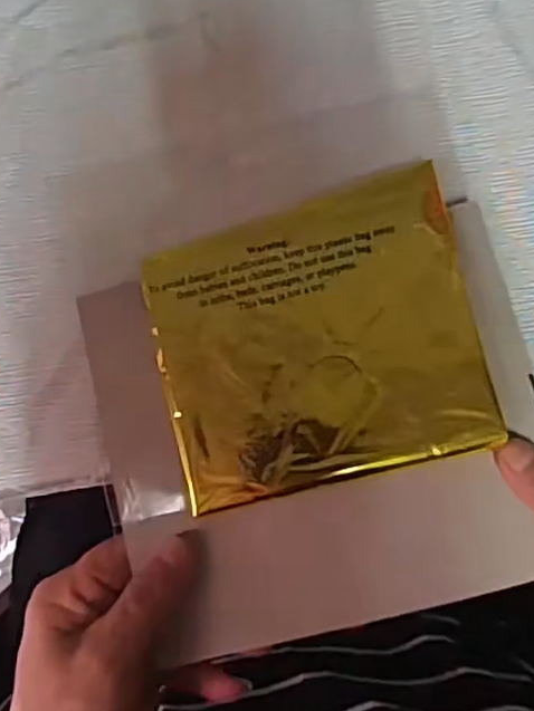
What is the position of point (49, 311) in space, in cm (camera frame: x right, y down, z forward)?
(-10.3, -2.1, 32.1)

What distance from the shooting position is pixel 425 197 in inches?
12.77

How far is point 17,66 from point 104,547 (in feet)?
0.787

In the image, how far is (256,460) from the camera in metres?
0.312

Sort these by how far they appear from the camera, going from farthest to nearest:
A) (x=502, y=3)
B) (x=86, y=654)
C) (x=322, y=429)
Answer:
(x=502, y=3) → (x=322, y=429) → (x=86, y=654)

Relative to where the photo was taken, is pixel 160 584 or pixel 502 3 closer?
pixel 160 584

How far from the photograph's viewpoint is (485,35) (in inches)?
13.72

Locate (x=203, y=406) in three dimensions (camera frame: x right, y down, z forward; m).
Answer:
(-0.029, 0.022, 0.312)

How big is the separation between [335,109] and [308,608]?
232mm

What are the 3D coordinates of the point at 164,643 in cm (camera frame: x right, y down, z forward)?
(-4.3, 11.7, 29.5)

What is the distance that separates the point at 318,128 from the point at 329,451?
15.6cm

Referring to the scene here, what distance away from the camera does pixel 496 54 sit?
1.143ft

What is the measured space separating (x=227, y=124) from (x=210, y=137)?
0.011 meters

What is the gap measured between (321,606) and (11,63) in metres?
0.299

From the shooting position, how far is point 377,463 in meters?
0.312

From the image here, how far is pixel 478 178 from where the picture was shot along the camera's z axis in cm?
34.2

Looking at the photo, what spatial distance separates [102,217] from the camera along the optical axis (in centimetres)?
33.0

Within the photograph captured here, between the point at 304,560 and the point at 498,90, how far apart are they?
24.6cm

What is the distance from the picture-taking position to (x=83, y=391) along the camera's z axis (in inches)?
12.56

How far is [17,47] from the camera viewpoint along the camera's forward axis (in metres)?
0.337

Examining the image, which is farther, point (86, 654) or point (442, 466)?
point (442, 466)

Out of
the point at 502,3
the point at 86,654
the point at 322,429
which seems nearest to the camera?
the point at 86,654

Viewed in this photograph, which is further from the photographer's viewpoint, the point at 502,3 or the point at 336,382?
the point at 502,3
